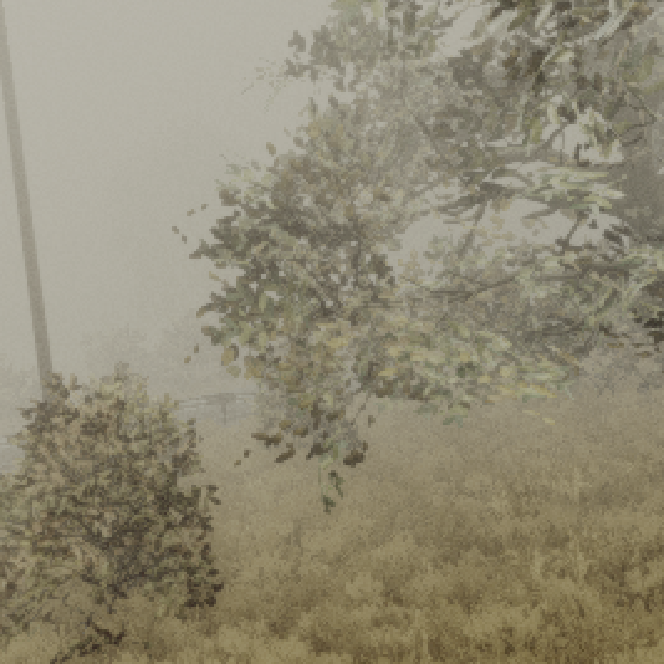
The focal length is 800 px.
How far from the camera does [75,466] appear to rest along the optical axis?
862 cm

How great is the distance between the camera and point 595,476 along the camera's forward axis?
11.8 m

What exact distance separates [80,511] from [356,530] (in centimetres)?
396

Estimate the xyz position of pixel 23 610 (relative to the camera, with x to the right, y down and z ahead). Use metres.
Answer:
(-3.67, 3.28, 9.06)

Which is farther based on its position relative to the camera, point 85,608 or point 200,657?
point 85,608

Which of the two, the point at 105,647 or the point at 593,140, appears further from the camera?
the point at 105,647

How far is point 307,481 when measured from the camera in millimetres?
14467

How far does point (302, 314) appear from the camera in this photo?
8192 mm

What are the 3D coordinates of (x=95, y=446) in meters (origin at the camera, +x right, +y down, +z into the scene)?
(-2.43, 1.16, 7.83)

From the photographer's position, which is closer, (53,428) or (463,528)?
(53,428)

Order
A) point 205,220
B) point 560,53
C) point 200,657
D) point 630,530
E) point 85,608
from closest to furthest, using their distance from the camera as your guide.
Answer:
point 560,53 < point 200,657 < point 85,608 < point 630,530 < point 205,220

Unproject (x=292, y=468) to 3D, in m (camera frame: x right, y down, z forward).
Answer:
(-0.81, 2.42, 14.30)

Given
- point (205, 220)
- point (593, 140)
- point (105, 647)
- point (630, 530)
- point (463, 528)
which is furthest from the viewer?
point (205, 220)

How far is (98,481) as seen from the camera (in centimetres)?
841

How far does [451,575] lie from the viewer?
852cm

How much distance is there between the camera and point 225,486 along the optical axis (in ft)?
49.2

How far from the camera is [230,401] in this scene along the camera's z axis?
2451cm

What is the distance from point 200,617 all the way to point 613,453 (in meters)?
7.36

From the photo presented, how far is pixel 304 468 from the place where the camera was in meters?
15.2

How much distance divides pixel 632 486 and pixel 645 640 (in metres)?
5.17

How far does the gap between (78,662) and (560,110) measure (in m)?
6.79
